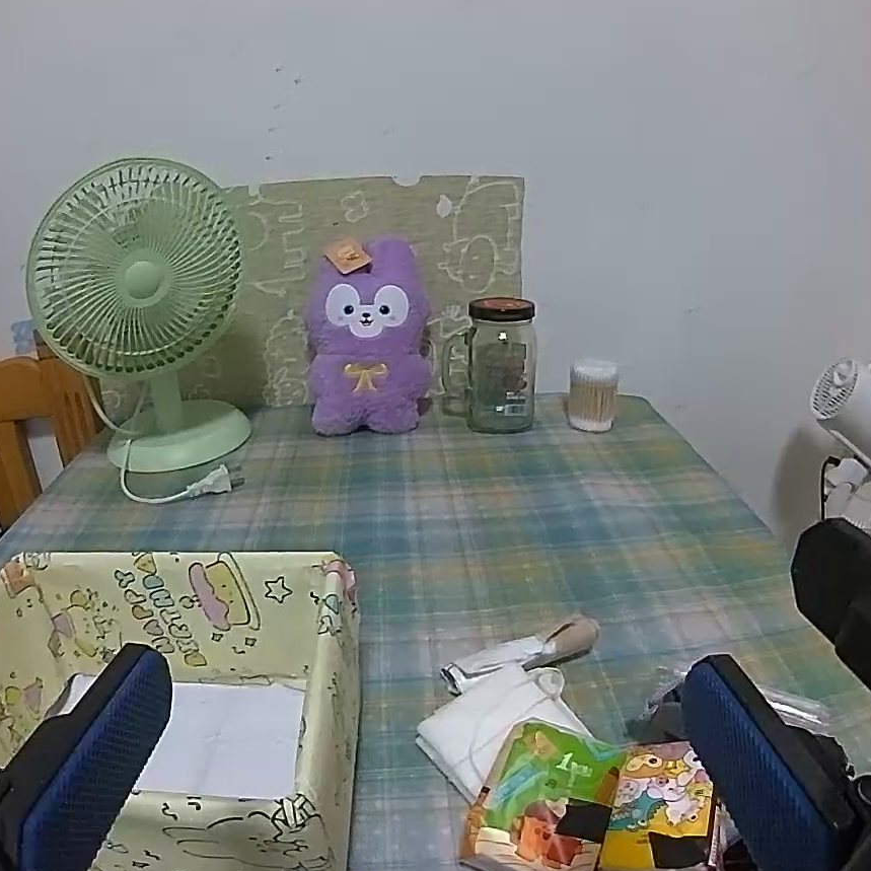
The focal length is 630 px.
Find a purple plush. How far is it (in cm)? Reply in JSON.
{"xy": [367, 374], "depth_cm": 66.7}
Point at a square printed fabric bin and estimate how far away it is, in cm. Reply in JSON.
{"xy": [255, 617], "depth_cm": 31.6}
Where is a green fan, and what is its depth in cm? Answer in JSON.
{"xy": [137, 256], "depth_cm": 50.1}
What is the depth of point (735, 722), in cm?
8.6
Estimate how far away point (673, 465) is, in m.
0.61
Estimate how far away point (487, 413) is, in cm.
69.1
